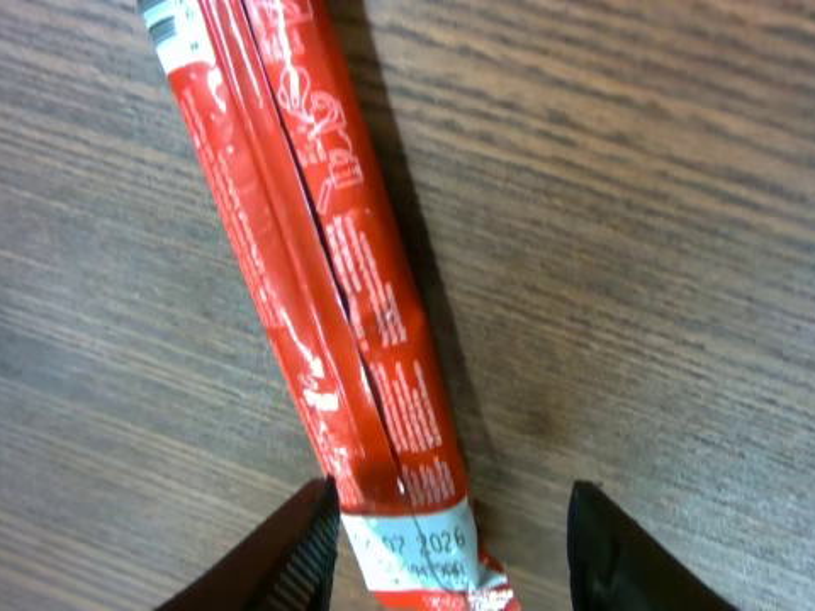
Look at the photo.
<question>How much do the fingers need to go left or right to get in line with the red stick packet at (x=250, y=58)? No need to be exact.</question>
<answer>3 cm to the left</answer>
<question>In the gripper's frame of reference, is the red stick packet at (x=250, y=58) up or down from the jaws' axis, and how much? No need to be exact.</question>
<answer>7 cm up</answer>
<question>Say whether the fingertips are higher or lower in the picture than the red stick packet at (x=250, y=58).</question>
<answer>lower</answer>
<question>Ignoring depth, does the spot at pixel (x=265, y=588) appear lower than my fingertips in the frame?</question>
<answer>yes</answer>
